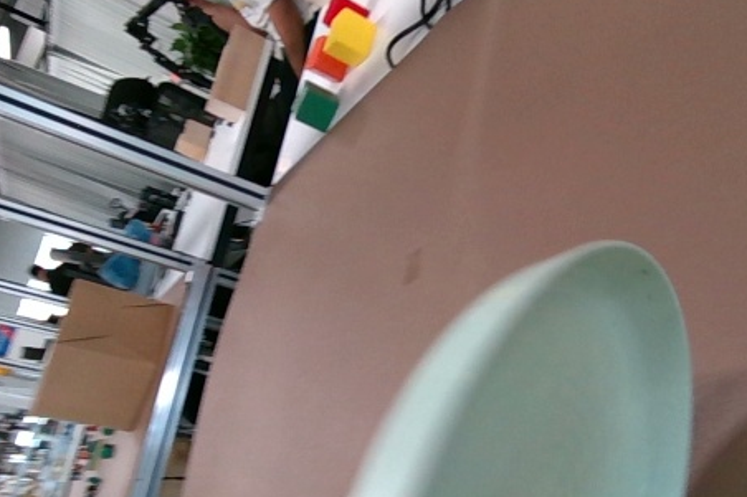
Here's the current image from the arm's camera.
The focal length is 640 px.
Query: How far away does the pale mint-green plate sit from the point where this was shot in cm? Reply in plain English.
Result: The pale mint-green plate sits about 18.5cm away.
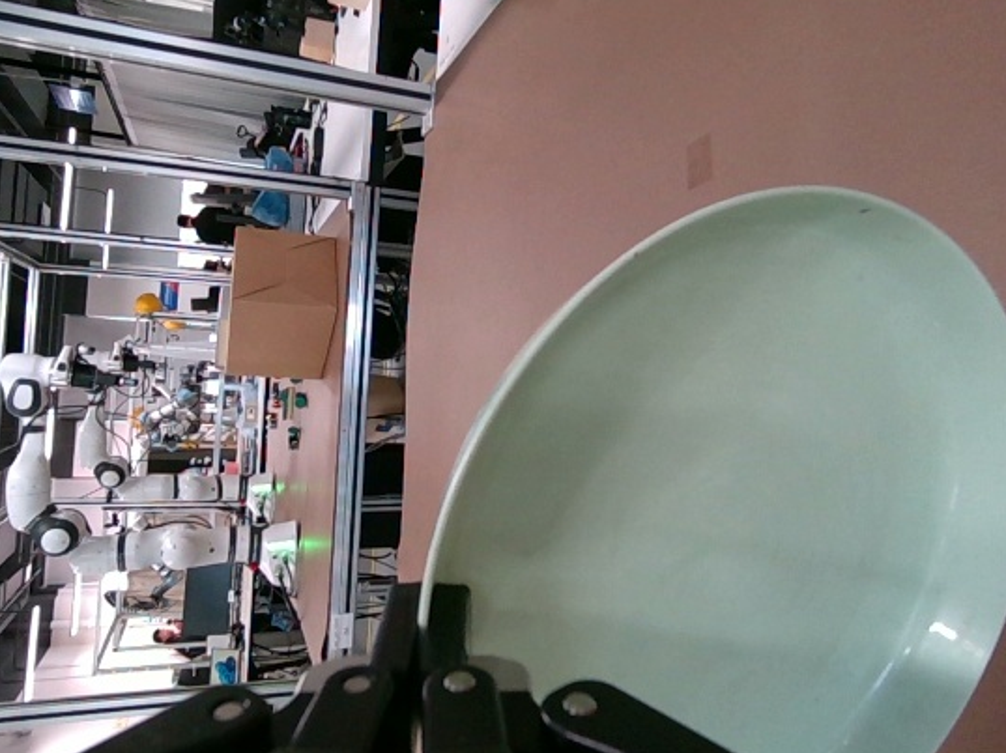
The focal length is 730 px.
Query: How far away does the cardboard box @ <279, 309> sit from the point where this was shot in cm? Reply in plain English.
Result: The cardboard box @ <279, 309> sits about 180.1cm away.
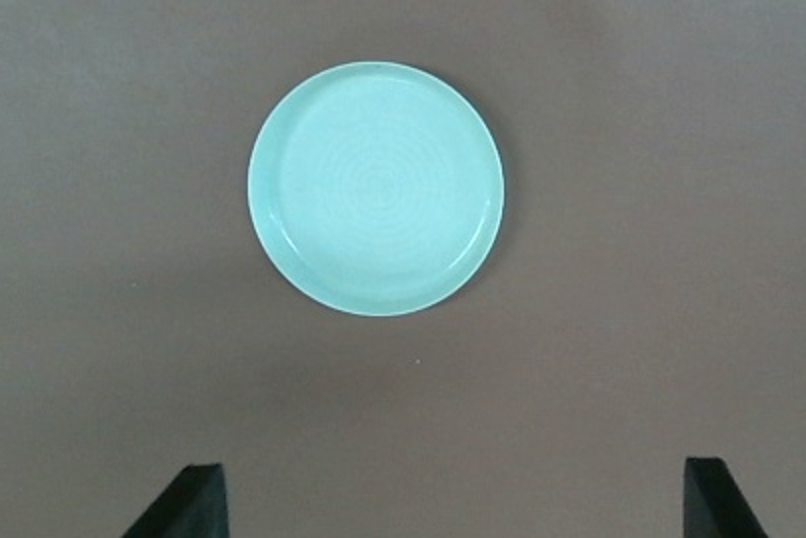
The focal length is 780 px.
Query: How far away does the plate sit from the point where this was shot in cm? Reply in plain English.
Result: The plate sits about 56.9cm away.
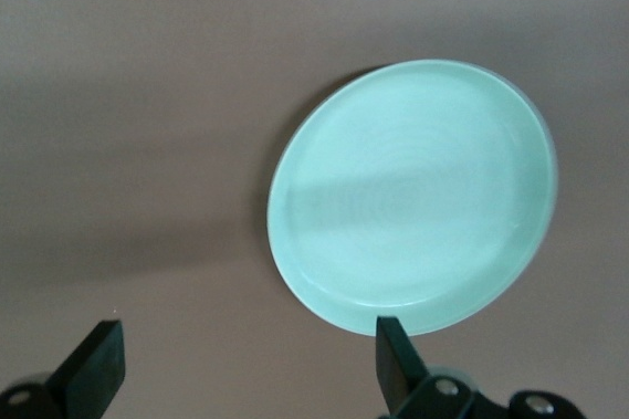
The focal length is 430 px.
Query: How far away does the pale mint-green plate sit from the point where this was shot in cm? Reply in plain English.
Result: The pale mint-green plate sits about 27.8cm away.
